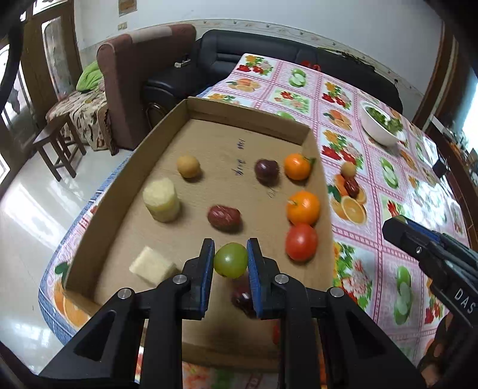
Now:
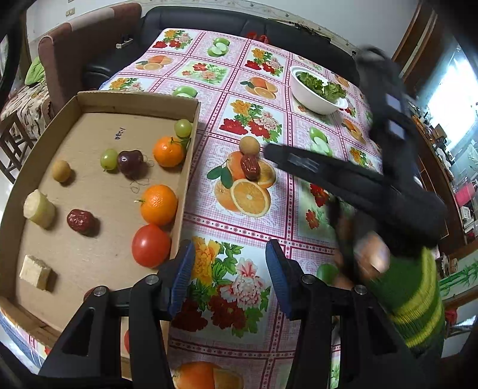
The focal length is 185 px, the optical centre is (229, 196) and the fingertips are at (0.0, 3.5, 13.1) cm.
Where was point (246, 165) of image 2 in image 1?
[350, 185]
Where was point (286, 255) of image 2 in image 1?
[379, 256]
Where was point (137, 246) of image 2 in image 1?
[293, 243]
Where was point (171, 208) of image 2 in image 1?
[317, 213]
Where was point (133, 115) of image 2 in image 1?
[244, 130]
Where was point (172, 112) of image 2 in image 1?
[284, 133]
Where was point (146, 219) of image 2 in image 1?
[292, 221]
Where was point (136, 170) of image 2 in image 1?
[271, 178]
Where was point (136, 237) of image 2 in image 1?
[291, 236]
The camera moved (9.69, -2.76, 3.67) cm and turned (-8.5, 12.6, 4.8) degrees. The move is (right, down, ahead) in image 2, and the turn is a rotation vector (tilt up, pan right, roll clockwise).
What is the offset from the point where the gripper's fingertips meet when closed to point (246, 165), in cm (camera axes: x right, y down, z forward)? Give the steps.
In image 1: (350, 185)
Lens distortion: too large to triangulate
Estimated depth: about 21.1 cm
Right of the camera = (x - centre x) * depth / focal length = (246 - 229) * 21.1 / 185 = 1.9 cm
Down from the camera = (y - centre y) * depth / focal length = (165 - 196) * 21.1 / 185 = -3.5 cm
Offset = (right, down, depth) - fingertips = (1.9, -3.5, 21.1) - (0.0, 3.5, 13.1) = (1.9, -7.0, 8.0) cm
Between the fingers? no
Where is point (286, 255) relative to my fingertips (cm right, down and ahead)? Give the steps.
In image 1: (379, 256)
Lens distortion: too large to triangulate
Estimated depth: about 18.2 cm
Right of the camera: about 6.0 cm
Down from the camera: about 6.2 cm
Offset = (right, down, depth) - fingertips = (6.0, 6.2, 18.2) - (0.0, 3.5, 13.1) = (6.0, 2.7, 5.1) cm
Between the fingers? no
